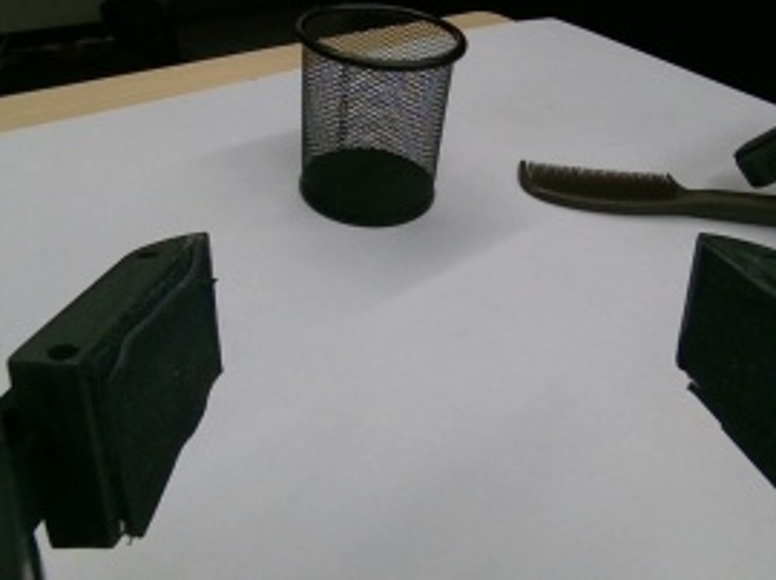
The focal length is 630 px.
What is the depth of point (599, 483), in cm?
24.5
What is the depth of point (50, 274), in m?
0.302
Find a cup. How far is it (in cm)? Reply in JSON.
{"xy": [377, 133], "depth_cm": 32.4}
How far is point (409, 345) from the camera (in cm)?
29.2
